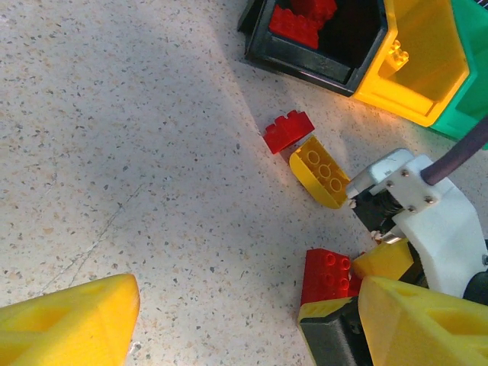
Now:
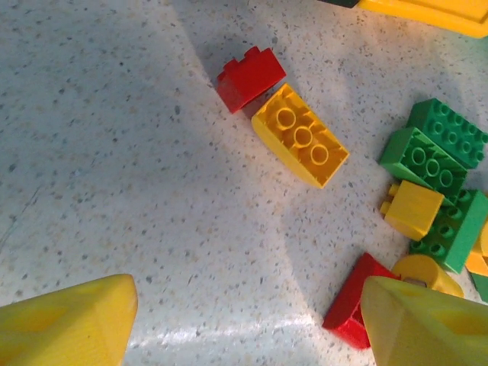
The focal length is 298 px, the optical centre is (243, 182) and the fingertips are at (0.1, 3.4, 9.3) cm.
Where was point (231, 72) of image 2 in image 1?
[278, 123]
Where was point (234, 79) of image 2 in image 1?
[280, 128]
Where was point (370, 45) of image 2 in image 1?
[358, 124]
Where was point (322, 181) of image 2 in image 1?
[339, 203]
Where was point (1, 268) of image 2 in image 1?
[105, 242]
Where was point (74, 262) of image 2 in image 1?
[158, 246]
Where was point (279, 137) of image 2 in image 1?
[310, 169]
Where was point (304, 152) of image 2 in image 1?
[326, 182]
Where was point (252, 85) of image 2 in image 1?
[292, 133]
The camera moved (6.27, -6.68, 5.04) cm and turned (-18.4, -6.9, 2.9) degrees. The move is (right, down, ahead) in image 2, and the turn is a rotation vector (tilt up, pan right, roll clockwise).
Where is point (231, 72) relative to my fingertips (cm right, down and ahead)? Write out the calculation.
Match in image 1: (278, 123)
Lens distortion: small
Without the rotation = (278, 123) rotated by (18.4, 6.9, -2.9) degrees = (316, 7)
Disparity in x = 316 - 231 = 85 px
Pixels from centre = 316 - 243 = 73 px
Depth = (focal length × move right - pixels from centre × move ahead) / disparity = (298 × 6.27 - 73 × 5.04) / 85 = (1868.46 - 367.92) / 85 = 1500.54 / 85 = 17.7 cm
Right of the camera = (x - centre x) × depth / focal length = (231 - 243) × 17.7 / 298 = -0.7 cm
Down from the camera = (y - centre y) × depth / focal length = (72 - 182) × 17.7 / 298 = -6.5 cm
Offset = (right, down, depth) - fingertips = (-0.7, -6.5, 17.7) - (0.1, 3.4, 9.3) = (-0.8, -9.9, 8.4) cm
Is that point where the fingertips would close? no
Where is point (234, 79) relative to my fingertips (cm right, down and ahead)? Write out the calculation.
Match in image 1: (280, 128)
Lens distortion: small
Without the rotation = (280, 128) rotated by (18.4, 6.9, -2.9) degrees = (319, 13)
Disparity in x = 319 - 234 = 85 px
Pixels from centre = 319 - 243 = 76 px
Depth = (focal length × move right - pixels from centre × move ahead) / disparity = (298 × 6.27 - 76 × 5.04) / 85 = (1868.46 - 383.04) / 85 = 1485.42 / 85 = 17.5 cm
Right of the camera = (x - centre x) × depth / focal length = (234 - 243) × 17.5 / 298 = -0.5 cm
Down from the camera = (y - centre y) × depth / focal length = (79 - 182) × 17.5 / 298 = -6.0 cm
Offset = (right, down, depth) - fingertips = (-0.5, -6.0, 17.5) - (0.1, 3.4, 9.3) = (-0.6, -9.4, 8.2) cm
Is that point where the fingertips would close? no
